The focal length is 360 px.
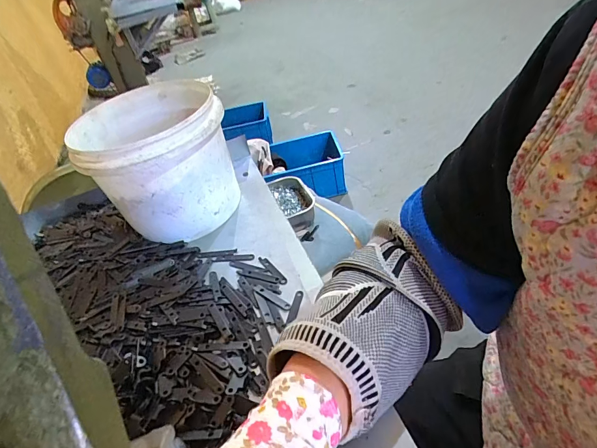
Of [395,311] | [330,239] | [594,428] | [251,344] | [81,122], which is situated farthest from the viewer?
[330,239]

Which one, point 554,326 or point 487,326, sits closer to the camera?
point 554,326

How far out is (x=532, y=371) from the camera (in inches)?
9.77

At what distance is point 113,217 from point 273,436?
430 mm

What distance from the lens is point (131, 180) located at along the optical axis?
0.409m

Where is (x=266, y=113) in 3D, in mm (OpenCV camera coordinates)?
(-205, -701, 2311)

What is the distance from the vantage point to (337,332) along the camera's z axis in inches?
9.69

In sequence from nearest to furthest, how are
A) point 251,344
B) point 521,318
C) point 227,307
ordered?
point 521,318 → point 251,344 → point 227,307

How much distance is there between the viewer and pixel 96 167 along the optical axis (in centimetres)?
39.8

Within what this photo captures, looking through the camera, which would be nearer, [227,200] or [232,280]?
[232,280]

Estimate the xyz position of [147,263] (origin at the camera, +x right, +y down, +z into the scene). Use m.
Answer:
(-0.186, 0.049, 0.449)

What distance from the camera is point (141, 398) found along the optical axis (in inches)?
12.32

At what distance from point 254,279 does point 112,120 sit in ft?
1.039

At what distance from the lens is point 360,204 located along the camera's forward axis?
5.842 feet

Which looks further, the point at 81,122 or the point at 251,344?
the point at 81,122

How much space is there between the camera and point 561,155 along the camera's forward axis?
182mm

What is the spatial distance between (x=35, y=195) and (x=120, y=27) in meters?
1.248

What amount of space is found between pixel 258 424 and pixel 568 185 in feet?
0.680

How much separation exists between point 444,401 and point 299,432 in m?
0.273

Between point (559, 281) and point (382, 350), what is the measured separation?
11.4 cm

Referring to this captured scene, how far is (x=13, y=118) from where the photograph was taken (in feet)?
7.260

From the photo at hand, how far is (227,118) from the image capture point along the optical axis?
2.211m

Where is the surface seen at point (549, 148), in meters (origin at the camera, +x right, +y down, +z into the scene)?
(0.131, -0.039, 0.190)
